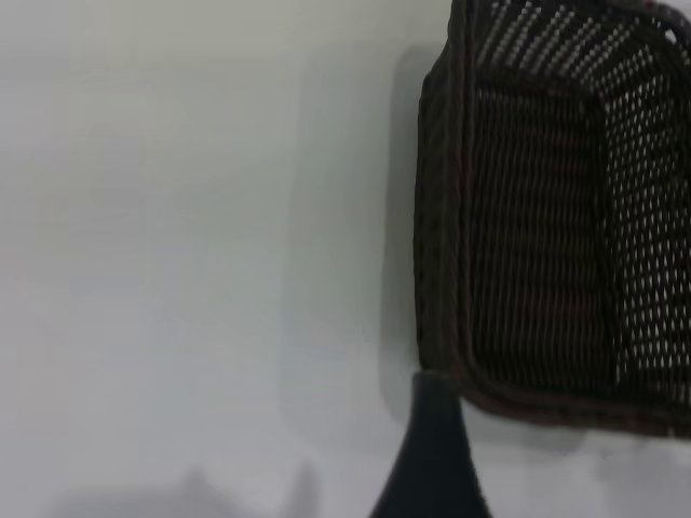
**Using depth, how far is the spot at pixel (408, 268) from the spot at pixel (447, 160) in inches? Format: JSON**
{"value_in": 4.0}

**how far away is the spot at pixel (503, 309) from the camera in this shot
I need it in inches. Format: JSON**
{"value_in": 18.3}

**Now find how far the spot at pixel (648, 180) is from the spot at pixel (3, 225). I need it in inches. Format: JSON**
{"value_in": 17.4}

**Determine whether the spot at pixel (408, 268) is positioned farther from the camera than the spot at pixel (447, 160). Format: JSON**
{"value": true}

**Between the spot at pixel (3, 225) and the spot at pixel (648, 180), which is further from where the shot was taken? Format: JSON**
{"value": "spot at pixel (648, 180)"}

